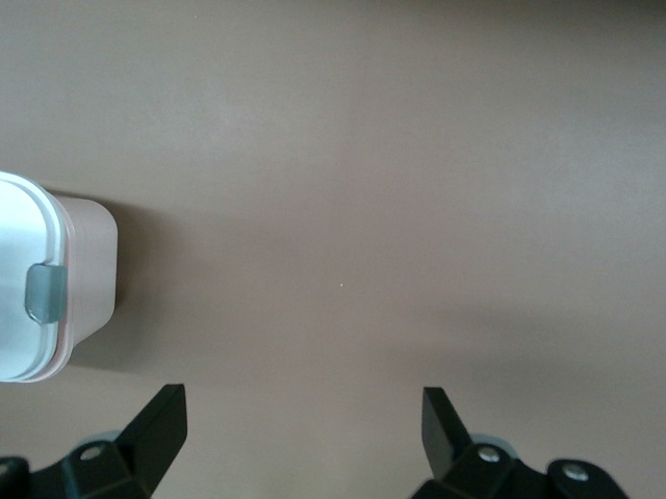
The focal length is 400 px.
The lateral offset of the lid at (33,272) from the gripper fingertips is 31.6 cm left.
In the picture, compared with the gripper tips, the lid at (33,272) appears higher.
